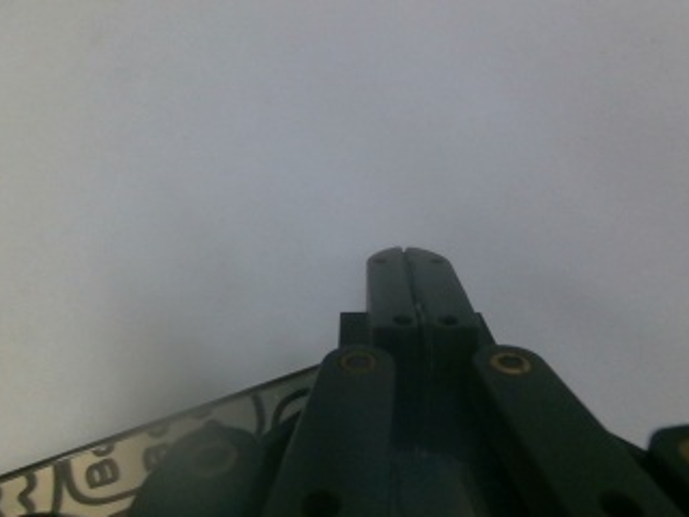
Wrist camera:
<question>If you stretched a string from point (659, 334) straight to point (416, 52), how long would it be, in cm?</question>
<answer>Best guess: 10.5 centimeters.</answer>
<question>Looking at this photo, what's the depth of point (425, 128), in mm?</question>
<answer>137 millimeters or so.</answer>
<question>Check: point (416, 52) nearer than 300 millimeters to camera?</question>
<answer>yes</answer>
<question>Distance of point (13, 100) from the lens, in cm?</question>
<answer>It's about 16.1 centimeters away.</answer>
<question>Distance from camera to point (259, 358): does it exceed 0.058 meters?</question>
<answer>yes</answer>
